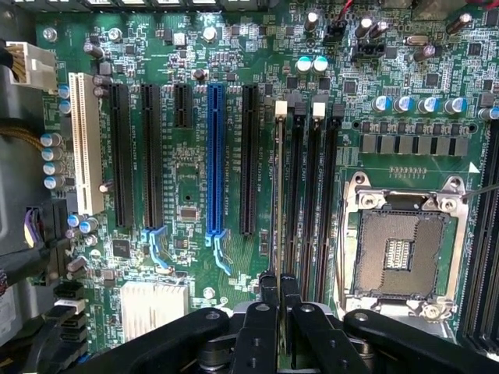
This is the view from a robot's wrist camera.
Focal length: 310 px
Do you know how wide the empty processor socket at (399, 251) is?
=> Roughly 0.049 metres
